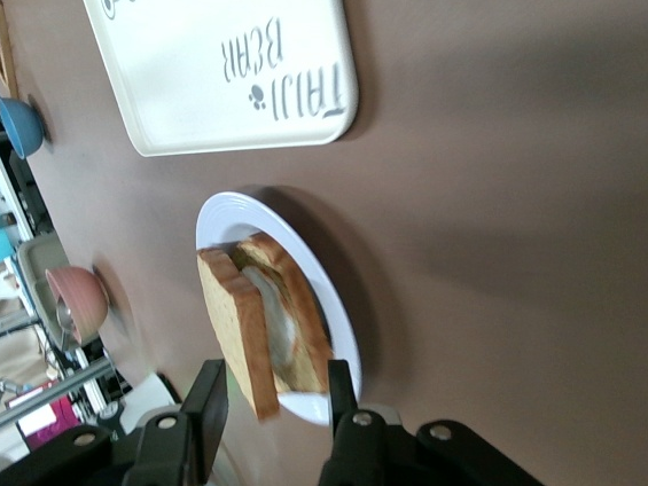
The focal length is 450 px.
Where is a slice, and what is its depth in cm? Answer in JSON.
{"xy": [234, 303], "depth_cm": 31.7}
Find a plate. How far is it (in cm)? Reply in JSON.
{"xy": [231, 217], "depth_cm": 38.3}
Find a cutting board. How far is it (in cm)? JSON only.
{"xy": [224, 40], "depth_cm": 34.7}
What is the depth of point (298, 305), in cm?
34.7
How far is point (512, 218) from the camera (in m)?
0.222
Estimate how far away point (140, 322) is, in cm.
94.0
